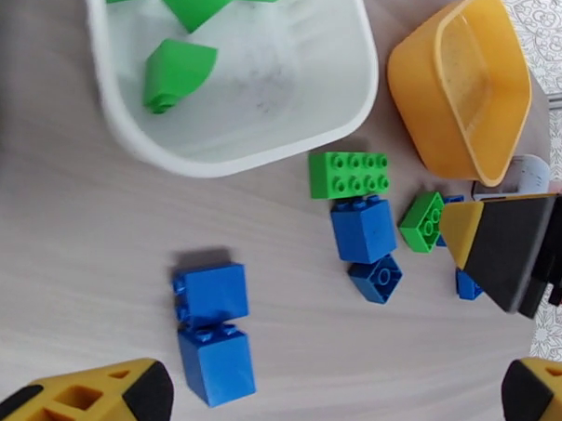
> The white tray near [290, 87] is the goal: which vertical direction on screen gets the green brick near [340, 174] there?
Up
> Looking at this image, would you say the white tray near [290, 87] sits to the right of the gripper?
No
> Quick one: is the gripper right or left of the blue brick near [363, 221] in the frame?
Left
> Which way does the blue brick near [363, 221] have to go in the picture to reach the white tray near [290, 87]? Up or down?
Up
